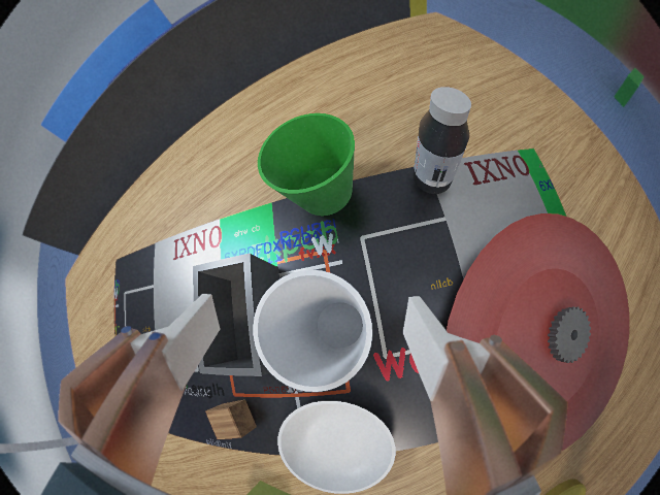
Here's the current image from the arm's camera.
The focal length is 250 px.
distance to point 252,92 minus distance to point 419,246: 12.6 centimetres
3D dist the plate at 534,293 to the gear at 562,334: 5.3 centimetres
distance from the bowl at 336,447 to the block at 231,420: 10.4 centimetres
